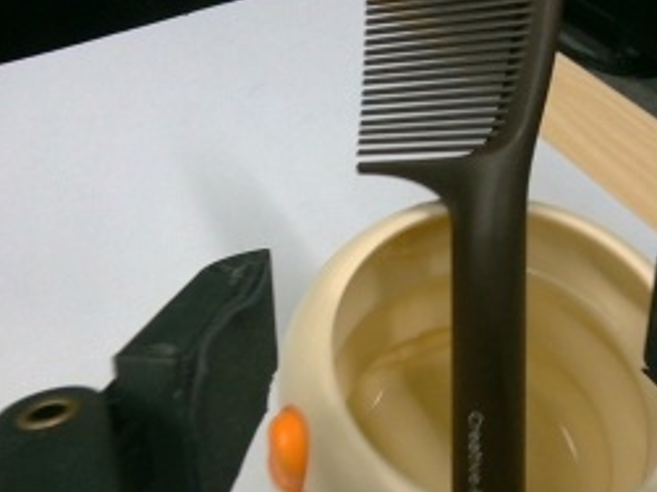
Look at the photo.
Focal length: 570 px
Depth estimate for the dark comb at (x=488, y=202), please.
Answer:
10.7 cm
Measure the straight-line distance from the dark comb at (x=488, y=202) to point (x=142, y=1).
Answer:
39.5 cm
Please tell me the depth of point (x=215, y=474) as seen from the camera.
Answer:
7.4 cm
